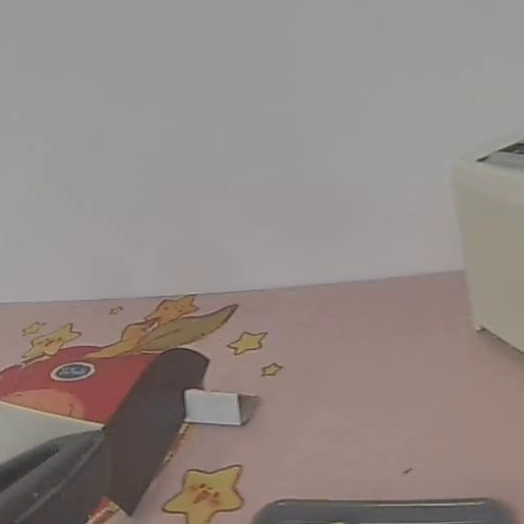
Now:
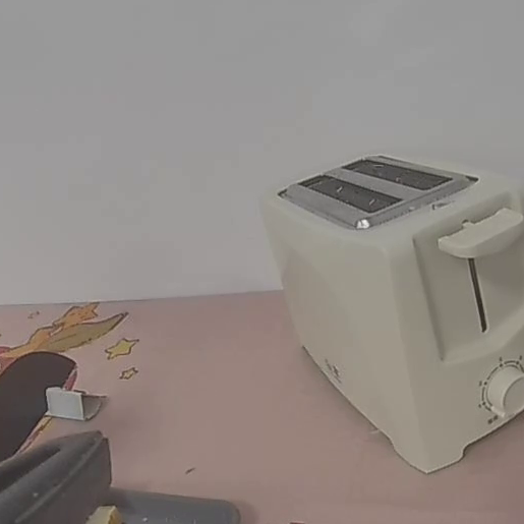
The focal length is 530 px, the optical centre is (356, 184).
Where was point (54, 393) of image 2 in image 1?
[194, 396]
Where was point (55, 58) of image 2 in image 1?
[165, 22]
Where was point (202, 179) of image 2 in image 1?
[340, 155]
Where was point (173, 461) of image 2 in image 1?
[379, 462]
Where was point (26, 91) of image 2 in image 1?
[125, 59]
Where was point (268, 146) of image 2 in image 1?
[420, 118]
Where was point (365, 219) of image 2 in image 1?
out of view
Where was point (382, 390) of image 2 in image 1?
out of view
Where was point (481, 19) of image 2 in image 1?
out of view
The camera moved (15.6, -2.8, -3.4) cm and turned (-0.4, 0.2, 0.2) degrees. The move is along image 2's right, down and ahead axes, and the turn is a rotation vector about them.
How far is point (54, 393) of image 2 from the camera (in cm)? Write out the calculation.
Match in image 1: (194, 396)
Lens distortion: too large to triangulate
Depth by eye ≈ 44.3 cm
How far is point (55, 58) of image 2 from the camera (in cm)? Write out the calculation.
Match in image 1: (165, 22)
Lens distortion: too large to triangulate
Depth by eye ≈ 59.1 cm
